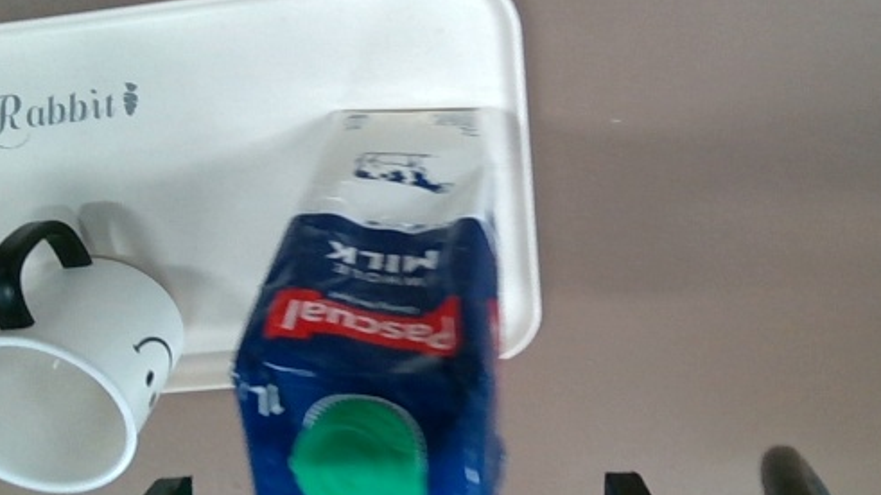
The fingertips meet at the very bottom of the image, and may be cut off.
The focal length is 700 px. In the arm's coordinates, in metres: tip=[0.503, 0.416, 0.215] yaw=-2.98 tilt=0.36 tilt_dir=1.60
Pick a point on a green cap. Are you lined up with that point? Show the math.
Green cap: pixel (359, 449)
Where the gripper would land: (404, 449)
Error right in the picture ≈ -0.011 m
Error up in the picture ≈ 0.001 m
Picture right, in the arm's axes = (cos(yaw), sin(yaw)) = (cos(-2.98), sin(-2.98)) = (-0.987, -0.161)
Picture up, in the arm's axes = (-sin(yaw), cos(yaw)) = (0.161, -0.987)
Move = error right × picture right + error up × picture up = -0.011 × (-0.987, -0.161) + 0.001 × (0.161, -0.987) = (0.011, 0.001) m
Goal = tip + move = (0.503, 0.416) + (0.011, 0.001) = (0.514, 0.417) m
Distance to move = √(0.011² + 0.001²) = 0.011 m
Lined up (within 0.02 m)? 0.011 < 0.02, so yes
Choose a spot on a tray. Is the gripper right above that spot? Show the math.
Tray: pixel (160, 126)
Where the gripper would land: (404, 449)
Error right in the picture ≈ -0.141 m
Error up in the picture ≈ 0.019 m
Picture right, in the arm's axes = (cos(yaw), sin(yaw)) = (cos(-2.98), sin(-2.98)) = (-0.987, -0.161)
Picture up, in the arm's axes = (-sin(yaw), cos(yaw)) = (0.161, -0.987)
Move = error right × picture right + error up × picture up = -0.141 × (-0.987, -0.161) + 0.019 × (0.161, -0.987) = (0.142, 0.004) m
Goal = tip + move = (0.503, 0.416) + (0.142, 0.004) = (0.645, 0.420) m
Distance to move = √(0.142² + 0.004²) = 0.142 m
Lined up (within 0.02 m)? 0.142 ≥ 0.02, so no
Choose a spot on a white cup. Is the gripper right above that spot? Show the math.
White cup: pixel (43, 400)
Where the gripper would land: (404, 449)
Error right in the picture ≈ -0.208 m
Error up in the picture ≈ -0.114 m, ignoring height (the point only appears above the landing spot because of the viewpoint)
Picture right, in the arm's axes = (cos(yaw), sin(yaw)) = (cos(-2.98), sin(-2.98)) = (-0.987, -0.161)
Picture up, in the arm's axes = (-sin(yaw), cos(yaw)) = (0.161, -0.987)
Move = error right × picture right + error up × picture up = -0.208 × (-0.987, -0.161) + (-0.114) × (0.161, -0.987) = (0.187, 0.146) m
Goal = tip + move = (0.503, 0.416) + (0.187, 0.146) = (0.690, 0.562) m
Distance to move = √(0.187² + 0.146²) = 0.237 m
Lined up (within 0.02 m)? 0.237 ≥ 0.02, so no
